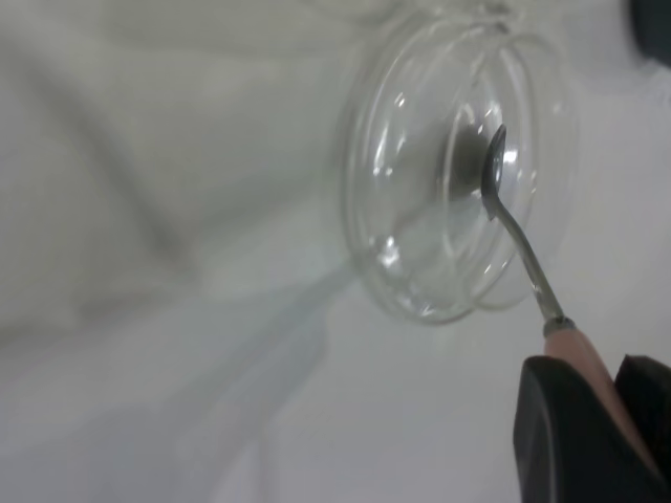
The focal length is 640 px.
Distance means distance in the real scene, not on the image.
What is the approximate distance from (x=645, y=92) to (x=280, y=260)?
0.240 metres

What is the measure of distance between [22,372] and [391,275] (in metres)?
0.105

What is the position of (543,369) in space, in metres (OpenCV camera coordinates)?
(0.037, 0.020, 0.118)

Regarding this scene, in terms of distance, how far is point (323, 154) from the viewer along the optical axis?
16.2cm

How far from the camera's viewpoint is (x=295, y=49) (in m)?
0.150

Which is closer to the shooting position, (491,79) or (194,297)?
(194,297)

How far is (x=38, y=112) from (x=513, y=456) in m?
0.239

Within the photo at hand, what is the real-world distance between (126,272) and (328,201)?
0.057m

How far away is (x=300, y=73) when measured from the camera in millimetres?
152

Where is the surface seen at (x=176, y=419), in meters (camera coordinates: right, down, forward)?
(-0.037, 0.036, 0.144)

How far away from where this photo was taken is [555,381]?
0.368 ft

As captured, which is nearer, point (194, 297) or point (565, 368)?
point (565, 368)

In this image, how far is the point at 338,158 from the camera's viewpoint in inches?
6.52

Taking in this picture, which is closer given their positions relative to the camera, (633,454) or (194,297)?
(633,454)

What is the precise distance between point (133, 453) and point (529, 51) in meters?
0.182

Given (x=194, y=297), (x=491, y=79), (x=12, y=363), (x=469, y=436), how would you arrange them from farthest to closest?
(x=469, y=436)
(x=491, y=79)
(x=194, y=297)
(x=12, y=363)

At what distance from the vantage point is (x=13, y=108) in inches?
4.25

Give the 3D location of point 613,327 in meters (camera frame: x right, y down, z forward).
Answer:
(0.144, 0.036, 0.345)

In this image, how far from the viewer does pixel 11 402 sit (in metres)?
0.116

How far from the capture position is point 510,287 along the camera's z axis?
251 millimetres

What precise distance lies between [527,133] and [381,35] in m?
0.088

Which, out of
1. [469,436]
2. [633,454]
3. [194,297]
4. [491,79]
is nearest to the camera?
[633,454]

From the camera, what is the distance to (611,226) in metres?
0.314
